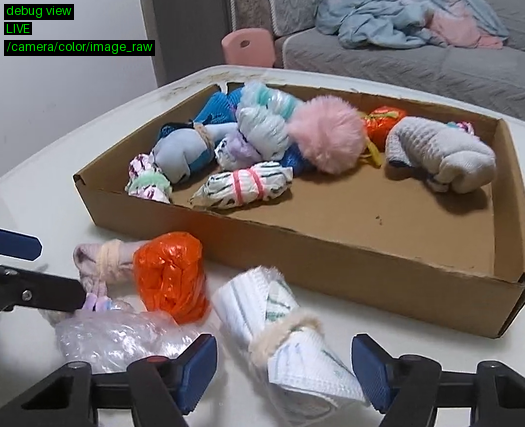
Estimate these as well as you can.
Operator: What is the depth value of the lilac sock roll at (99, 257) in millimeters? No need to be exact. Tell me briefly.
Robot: It's about 221 millimeters away.
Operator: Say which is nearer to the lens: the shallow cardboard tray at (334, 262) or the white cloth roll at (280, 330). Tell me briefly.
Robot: The white cloth roll is closer to the camera.
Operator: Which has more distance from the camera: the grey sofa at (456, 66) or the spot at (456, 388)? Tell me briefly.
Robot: The grey sofa at (456, 66) is further.
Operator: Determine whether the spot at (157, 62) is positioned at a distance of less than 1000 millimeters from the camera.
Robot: no
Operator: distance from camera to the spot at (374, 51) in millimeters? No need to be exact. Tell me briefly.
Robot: It's roughly 1131 millimeters from the lens.
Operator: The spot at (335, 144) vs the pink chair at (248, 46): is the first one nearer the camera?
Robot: yes
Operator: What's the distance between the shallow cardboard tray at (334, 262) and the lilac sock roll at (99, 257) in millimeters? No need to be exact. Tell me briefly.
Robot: I'd say 148 millimeters.
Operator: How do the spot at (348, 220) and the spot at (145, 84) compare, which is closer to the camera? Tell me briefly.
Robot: That would be the spot at (348, 220).
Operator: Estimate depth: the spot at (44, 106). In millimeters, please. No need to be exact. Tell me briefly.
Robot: Close to 1165 millimeters.
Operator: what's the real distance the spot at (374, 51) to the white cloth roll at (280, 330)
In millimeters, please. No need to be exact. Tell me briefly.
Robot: That's roughly 1231 millimeters.
